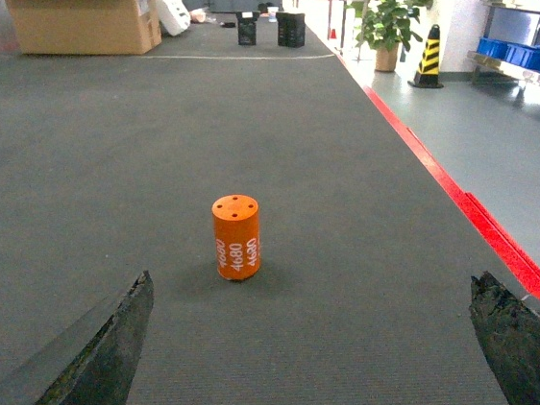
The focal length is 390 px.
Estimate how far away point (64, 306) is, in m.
0.364
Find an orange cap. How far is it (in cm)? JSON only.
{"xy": [236, 238], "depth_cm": 36.7}
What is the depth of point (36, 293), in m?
0.379
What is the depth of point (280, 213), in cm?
50.7
